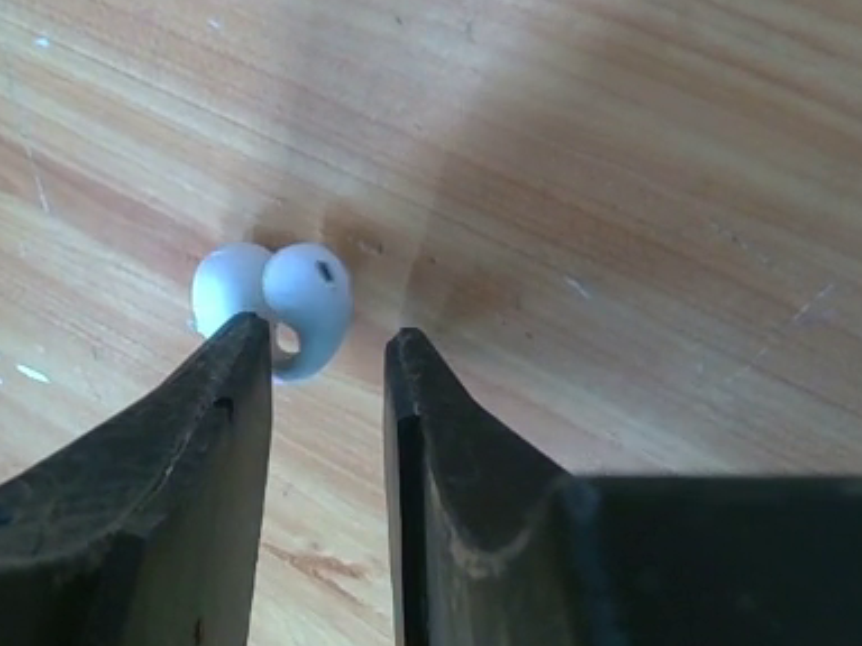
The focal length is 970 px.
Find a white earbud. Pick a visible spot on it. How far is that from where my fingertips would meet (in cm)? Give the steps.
Where the fingertips would meet: at (324, 335), depth ~ 14.9 cm
White earbud: at (290, 285), depth ~ 14.8 cm
Ahead = object depth - fingertip depth = 14.8 - 14.9 = -0.1 cm
Right of the fingertips ~ -0.5 cm
Down from the fingertips ~ -0.8 cm
Total distance = sqrt(ahead**2 + right**2 + down**2) = sqrt((-0.1)**2 + (-0.5)**2 + (-0.8)**2) = 0.9 cm
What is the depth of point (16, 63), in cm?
16.4
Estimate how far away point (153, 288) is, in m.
0.18
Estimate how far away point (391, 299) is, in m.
0.15
